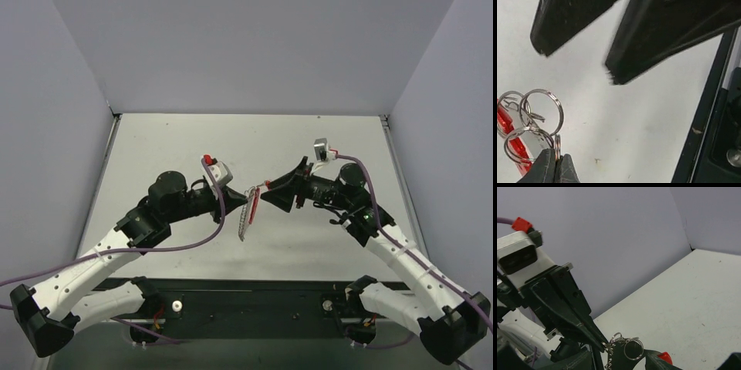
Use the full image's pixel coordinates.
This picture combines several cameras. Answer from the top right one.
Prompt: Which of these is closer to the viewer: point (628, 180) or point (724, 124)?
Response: point (628, 180)

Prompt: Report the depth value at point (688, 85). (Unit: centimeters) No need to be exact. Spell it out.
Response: fifty-eight centimetres

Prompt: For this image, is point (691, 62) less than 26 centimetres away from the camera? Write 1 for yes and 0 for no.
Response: 0

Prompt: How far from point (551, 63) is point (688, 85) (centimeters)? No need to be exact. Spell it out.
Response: twenty-three centimetres

